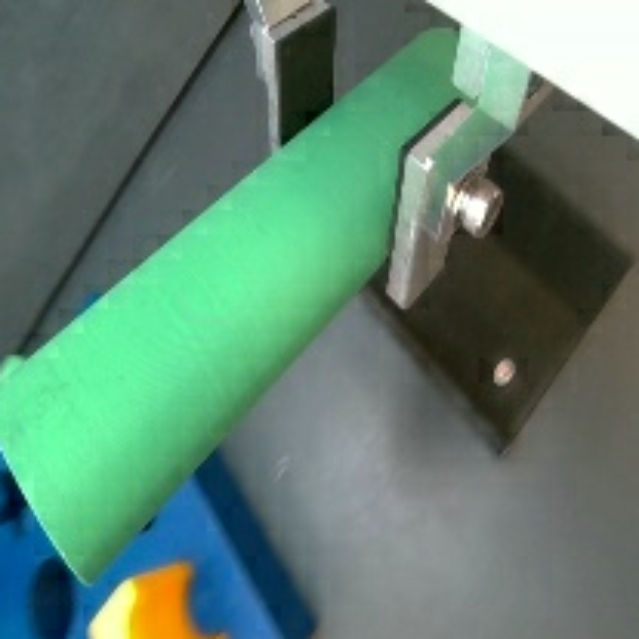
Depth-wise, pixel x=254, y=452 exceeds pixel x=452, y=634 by 5.9 cm.
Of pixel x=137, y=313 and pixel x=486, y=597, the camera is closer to pixel x=137, y=313.
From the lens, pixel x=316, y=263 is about 12.4 cm away.
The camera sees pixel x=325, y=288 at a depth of 12.6 cm.
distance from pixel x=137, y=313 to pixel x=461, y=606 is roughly 24.9 cm
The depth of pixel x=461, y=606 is 28.3 cm.
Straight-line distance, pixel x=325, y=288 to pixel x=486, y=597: 22.0 cm.
